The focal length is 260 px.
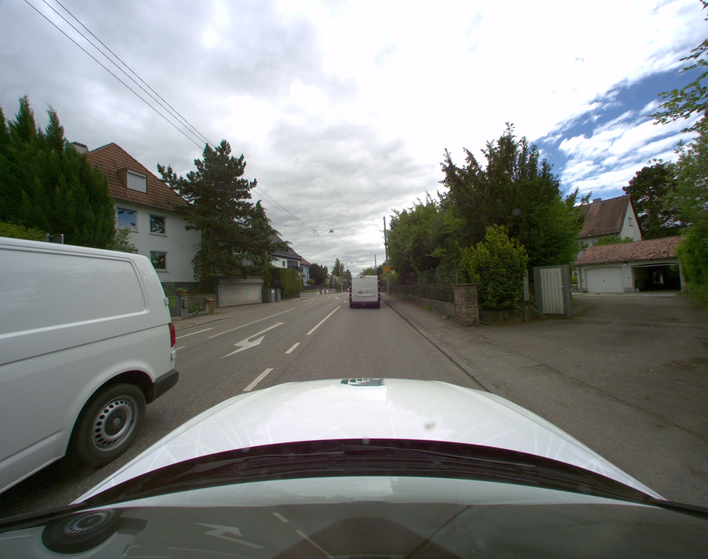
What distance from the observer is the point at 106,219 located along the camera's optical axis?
10454 mm

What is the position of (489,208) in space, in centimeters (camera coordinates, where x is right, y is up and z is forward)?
(474, 248, 960)

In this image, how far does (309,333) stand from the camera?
798 cm

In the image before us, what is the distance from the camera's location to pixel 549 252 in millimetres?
10794

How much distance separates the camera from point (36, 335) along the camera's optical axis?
185cm

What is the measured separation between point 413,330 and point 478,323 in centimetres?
192

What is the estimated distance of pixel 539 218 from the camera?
31.8 feet

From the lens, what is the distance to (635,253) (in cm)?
2175

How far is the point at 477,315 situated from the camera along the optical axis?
8.05 meters

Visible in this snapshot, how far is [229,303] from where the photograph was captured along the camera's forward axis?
2279 centimetres

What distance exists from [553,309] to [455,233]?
5.52m

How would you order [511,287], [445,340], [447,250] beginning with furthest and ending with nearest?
[447,250], [511,287], [445,340]

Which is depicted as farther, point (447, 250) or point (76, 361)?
point (447, 250)

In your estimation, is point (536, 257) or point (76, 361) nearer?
point (76, 361)

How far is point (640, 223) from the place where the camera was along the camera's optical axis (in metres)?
37.3

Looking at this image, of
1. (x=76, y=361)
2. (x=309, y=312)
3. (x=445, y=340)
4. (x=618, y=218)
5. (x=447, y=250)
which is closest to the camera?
(x=76, y=361)

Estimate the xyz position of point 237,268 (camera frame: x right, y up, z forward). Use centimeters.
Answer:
(-1003, 76, 2182)

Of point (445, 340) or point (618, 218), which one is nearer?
point (445, 340)

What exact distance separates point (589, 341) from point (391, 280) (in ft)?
73.1

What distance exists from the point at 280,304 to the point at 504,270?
2007cm

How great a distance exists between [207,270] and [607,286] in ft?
111

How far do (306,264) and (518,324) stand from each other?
6350cm

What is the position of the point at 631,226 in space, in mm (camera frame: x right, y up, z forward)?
(36000, 6744, 35054)
